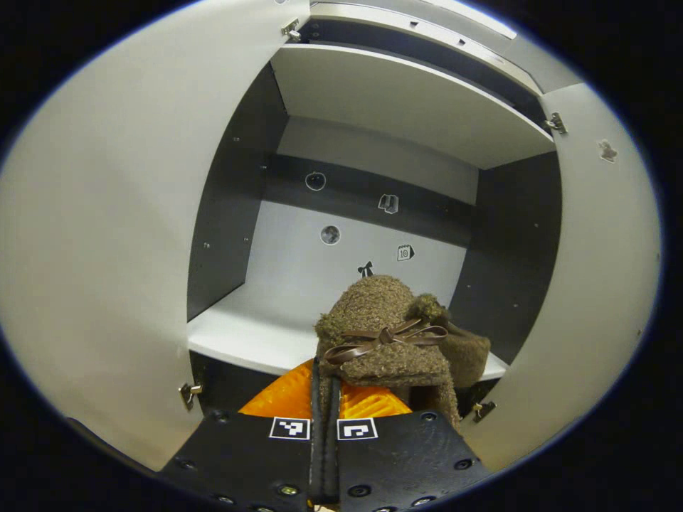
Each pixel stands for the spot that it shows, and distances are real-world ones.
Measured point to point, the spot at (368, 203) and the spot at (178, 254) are 0.37 m apart.
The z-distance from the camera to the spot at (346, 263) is 0.48 m.
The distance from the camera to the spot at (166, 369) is 0.15 m.
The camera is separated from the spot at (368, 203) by 0.45 m.
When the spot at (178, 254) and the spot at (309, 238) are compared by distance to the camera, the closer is the spot at (178, 254).
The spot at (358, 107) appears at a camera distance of 0.33 m.
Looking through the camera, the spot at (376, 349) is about 0.11 m away.
